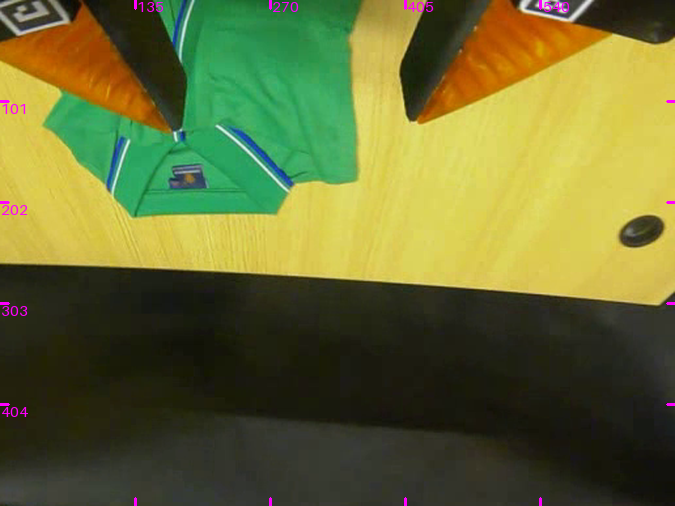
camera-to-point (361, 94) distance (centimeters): 28.3
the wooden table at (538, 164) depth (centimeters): 32.6
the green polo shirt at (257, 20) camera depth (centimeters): 22.6
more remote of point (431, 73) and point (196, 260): point (196, 260)
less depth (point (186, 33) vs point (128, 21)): point (128, 21)
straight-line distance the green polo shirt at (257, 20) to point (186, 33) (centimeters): 4.7
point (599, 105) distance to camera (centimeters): 27.0
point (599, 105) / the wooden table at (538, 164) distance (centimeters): 8.4
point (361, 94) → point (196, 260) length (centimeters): 25.3
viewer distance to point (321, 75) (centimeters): 26.6
